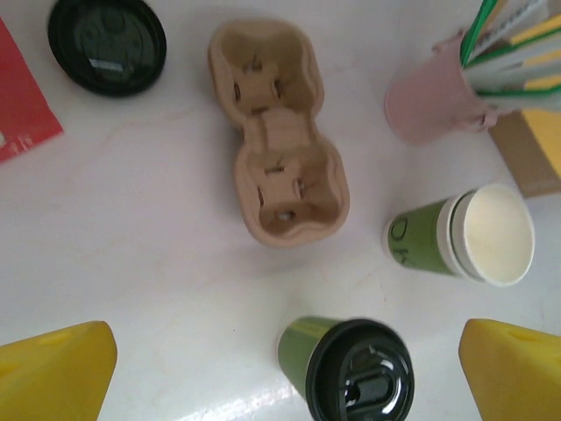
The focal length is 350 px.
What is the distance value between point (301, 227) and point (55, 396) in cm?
25.3

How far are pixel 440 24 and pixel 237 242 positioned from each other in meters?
0.430

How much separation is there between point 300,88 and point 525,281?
417mm

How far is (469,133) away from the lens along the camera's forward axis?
18.92 inches

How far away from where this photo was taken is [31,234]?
0.282 meters

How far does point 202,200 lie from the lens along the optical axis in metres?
0.335

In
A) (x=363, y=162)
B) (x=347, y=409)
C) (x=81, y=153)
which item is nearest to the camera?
(x=347, y=409)

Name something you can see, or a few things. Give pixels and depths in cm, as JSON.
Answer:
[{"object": "loose lid", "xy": [108, 43], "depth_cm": 30.2}, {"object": "straw holder", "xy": [429, 96], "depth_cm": 36.8}]

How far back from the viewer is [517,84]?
308mm

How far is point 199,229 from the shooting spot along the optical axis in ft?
1.085

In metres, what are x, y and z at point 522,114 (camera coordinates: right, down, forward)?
(0.317, -0.125, 0.447)

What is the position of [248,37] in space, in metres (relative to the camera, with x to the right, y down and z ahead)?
(-0.030, -0.161, 0.319)

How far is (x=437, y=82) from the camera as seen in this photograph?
13.90 inches

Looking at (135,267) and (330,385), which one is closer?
(330,385)

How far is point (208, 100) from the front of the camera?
351 millimetres

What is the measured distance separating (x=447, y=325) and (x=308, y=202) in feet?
0.788

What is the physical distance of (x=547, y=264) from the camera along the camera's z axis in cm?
50.2
